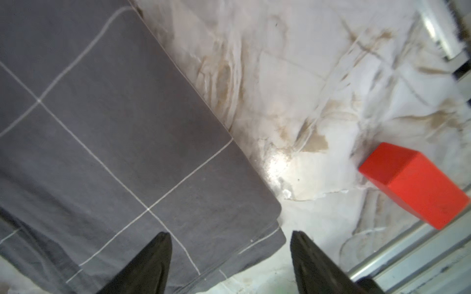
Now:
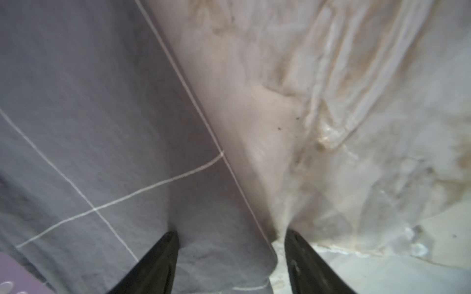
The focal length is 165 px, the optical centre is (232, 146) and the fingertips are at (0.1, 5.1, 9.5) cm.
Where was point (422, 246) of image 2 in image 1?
[287, 190]
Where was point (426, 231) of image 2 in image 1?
[285, 180]
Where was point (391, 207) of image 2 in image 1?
[263, 169]
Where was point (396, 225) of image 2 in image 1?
[270, 180]
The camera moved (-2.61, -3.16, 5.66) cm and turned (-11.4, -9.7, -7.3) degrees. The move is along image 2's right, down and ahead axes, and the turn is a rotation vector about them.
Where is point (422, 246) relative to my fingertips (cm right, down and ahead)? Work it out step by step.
Match in image 1: (287, 190)
Lens distortion: small
Corrected for the turn = (287, 190) rotated by (11.4, 9.7, 7.3) degrees = (313, 167)
Disparity in x = 313 - 422 = -109 px
Pixels from centre = 313 - 232 = 81 px
Depth = (focal length · move right - pixels from centre · move ahead) / disparity = (165 · (-2.61) - 81 · 5.66) / (-109) = (-430.65 - 458.46) / (-109) = -889.11 / (-109) = 8.2 cm
Right of the camera ≈ 9.4 cm
Down from the camera ≈ 4.6 cm
From the fingertips = (right, down, depth) - fingertips = (9.4, 4.6, 8.2) - (0.1, 5.1, 9.5) = (9.3, -0.5, -1.3) cm
Between the fingers? no
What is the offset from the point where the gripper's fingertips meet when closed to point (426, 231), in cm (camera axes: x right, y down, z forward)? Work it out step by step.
Match in image 1: (285, 180)
Lens distortion: small
Corrected for the turn = (285, 180) rotated by (11.4, 9.7, 7.3) degrees = (313, 156)
Disparity in x = 313 - 426 = -113 px
Pixels from centre = 313 - 232 = 81 px
Depth = (focal length · move right - pixels from centre · move ahead) / disparity = (165 · (-2.61) - 81 · 5.66) / (-113) = (-430.65 - 458.46) / (-113) = -889.11 / (-113) = 7.9 cm
Right of the camera ≈ 9.3 cm
Down from the camera ≈ 3.8 cm
From the fingertips = (right, down, depth) - fingertips = (9.3, 3.8, 7.9) - (0.1, 5.1, 9.5) = (9.2, -1.3, -1.6) cm
Between the fingers? no
